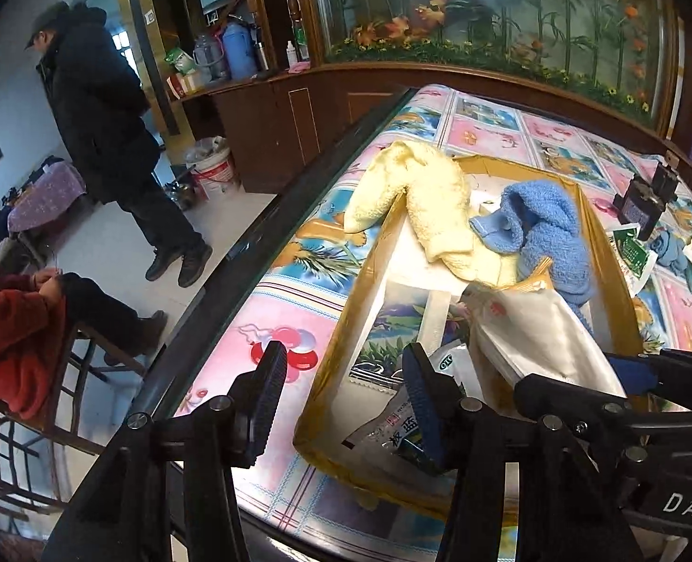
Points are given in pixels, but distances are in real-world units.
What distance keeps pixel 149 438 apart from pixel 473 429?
0.287 ft

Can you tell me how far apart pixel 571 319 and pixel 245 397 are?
0.117 metres

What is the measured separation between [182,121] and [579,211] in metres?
2.134

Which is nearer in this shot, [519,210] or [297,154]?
[519,210]

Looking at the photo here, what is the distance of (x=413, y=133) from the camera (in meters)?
0.372

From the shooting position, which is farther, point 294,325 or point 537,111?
point 537,111

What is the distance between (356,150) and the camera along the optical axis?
36.0cm

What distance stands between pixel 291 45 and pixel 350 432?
1.574m

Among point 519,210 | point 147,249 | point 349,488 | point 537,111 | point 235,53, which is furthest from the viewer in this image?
point 147,249

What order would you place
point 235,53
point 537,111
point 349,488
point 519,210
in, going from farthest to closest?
point 235,53
point 537,111
point 519,210
point 349,488

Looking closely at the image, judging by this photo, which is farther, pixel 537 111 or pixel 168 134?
pixel 168 134

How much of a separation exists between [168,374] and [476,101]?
704mm

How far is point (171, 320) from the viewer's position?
1158 millimetres

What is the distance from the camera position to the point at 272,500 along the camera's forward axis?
0.124 metres

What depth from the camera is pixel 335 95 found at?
121.9 cm

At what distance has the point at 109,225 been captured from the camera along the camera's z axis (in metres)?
1.877

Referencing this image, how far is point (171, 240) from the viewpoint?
3.942ft

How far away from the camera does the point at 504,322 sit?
103mm

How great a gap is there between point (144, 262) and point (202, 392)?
5.646 feet

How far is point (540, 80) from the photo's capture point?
81.8 centimetres

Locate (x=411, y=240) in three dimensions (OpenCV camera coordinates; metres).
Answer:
(0.054, -0.033, 0.231)

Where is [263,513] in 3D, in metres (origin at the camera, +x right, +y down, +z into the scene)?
(-0.046, 0.131, 0.118)

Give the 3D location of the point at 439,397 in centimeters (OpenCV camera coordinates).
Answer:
(2.9, 3.6, 8.1)
